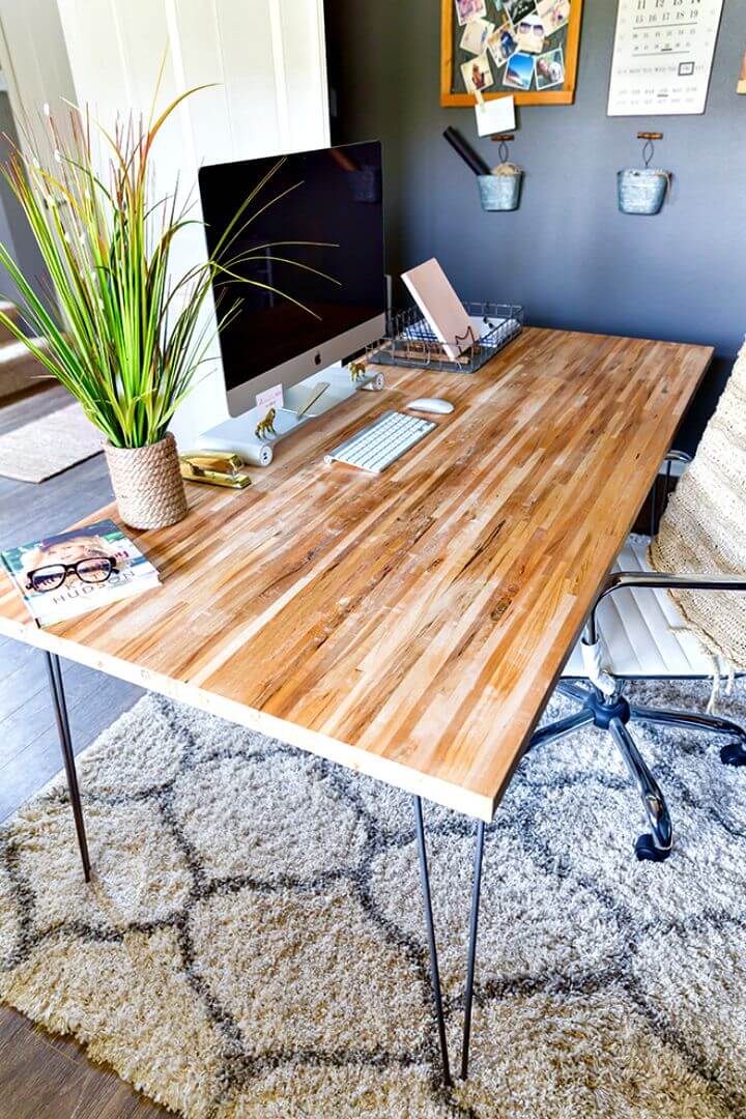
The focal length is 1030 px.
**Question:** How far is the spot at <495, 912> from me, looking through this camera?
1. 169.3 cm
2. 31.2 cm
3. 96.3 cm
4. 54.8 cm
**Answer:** 1

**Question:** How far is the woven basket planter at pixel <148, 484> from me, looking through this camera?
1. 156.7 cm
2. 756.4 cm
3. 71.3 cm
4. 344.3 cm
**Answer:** 1

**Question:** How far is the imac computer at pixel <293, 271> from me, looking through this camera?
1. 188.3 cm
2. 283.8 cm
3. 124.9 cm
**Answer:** 1

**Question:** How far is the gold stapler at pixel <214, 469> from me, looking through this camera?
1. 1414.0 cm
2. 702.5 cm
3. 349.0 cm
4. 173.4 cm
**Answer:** 4

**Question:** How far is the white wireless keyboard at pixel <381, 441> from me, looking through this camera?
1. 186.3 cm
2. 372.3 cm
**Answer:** 1

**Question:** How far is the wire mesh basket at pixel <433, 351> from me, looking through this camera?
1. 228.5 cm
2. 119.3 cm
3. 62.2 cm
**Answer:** 1

